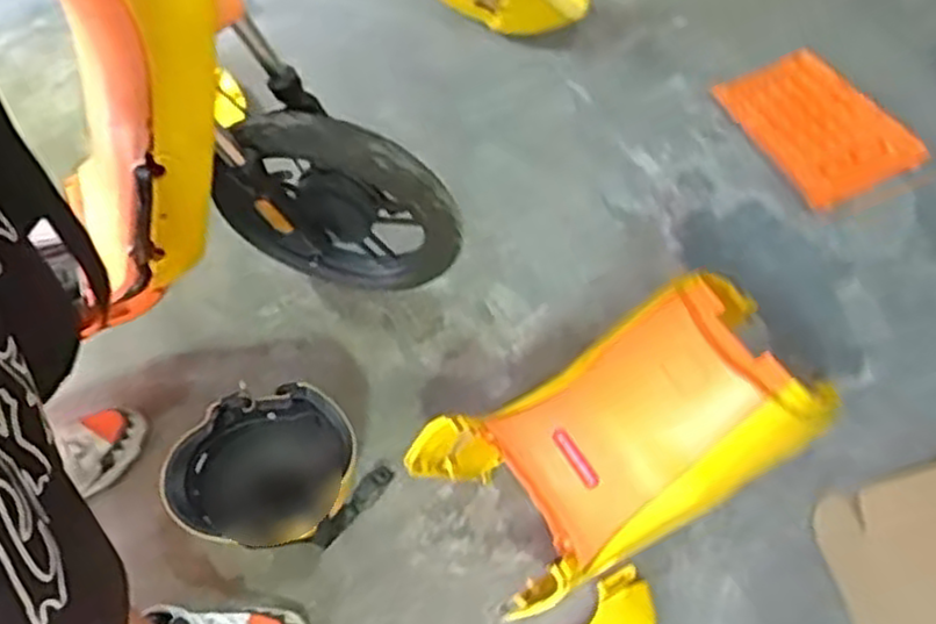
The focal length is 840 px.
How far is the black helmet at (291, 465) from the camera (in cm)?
117.5
